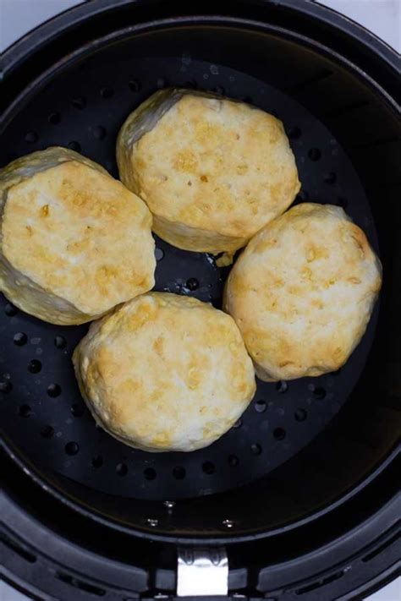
Please report the distance between the lens and pixel (137, 160). Approximately 503 mm.
For this image, is the baked biscuit dough at (164, 372) less than 700 mm away from the camera? Write 1 for yes and 0 for no. 1
Distance from camera to pixel (204, 199): does it exceed 260 mm? Write 1 for yes and 0 for no. 1
Estimate depth: pixel (388, 6). Approximately 574 mm.
How far is pixel (278, 70) from where the picture was taken? Approximately 527 mm.
